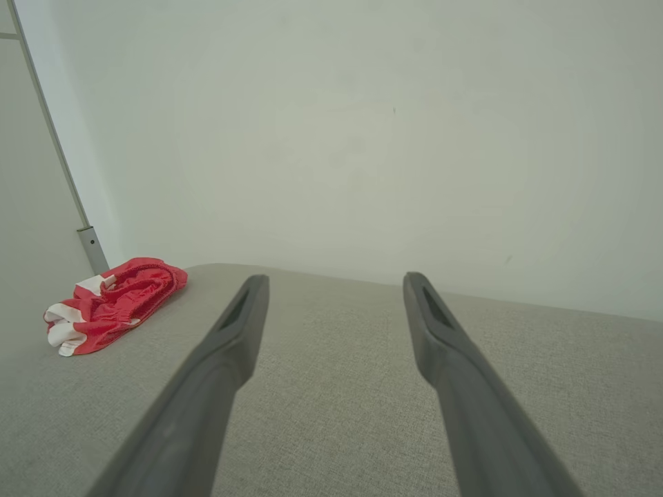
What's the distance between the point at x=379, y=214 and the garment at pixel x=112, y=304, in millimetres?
About 450 mm
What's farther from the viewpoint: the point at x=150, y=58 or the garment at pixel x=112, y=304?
The point at x=150, y=58
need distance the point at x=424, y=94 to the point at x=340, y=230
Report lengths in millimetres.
About 280 mm
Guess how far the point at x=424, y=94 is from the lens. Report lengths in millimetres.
About 530 mm
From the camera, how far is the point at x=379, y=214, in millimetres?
About 626 mm
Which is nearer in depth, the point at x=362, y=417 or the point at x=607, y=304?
The point at x=362, y=417
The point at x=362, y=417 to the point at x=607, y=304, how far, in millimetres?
About 447 mm
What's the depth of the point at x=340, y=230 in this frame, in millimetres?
About 681 mm
